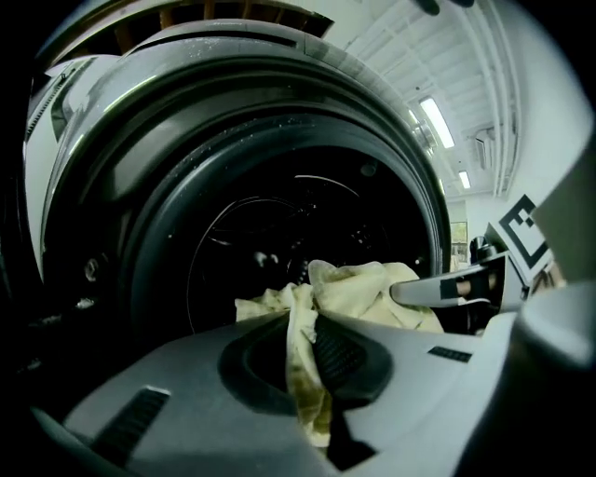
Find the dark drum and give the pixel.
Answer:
(278,233)

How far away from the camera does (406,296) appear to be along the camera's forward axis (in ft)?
0.433

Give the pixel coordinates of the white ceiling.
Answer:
[462, 79]
